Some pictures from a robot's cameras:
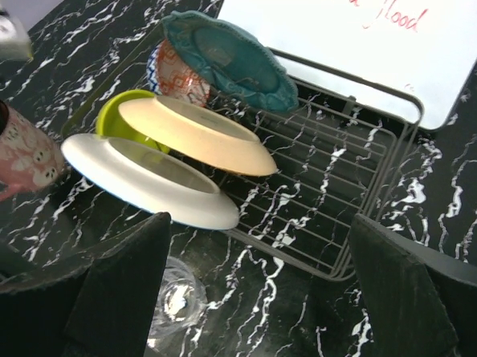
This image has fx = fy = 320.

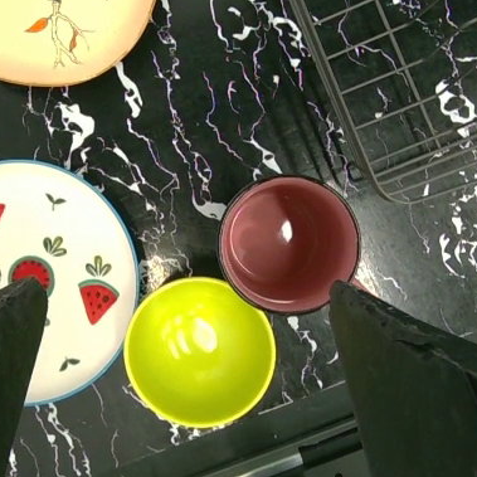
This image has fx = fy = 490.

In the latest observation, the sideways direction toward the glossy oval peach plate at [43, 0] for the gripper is left.
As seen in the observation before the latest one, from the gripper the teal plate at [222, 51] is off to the left.
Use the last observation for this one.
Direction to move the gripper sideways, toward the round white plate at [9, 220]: left.
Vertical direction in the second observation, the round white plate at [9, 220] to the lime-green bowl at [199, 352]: down.
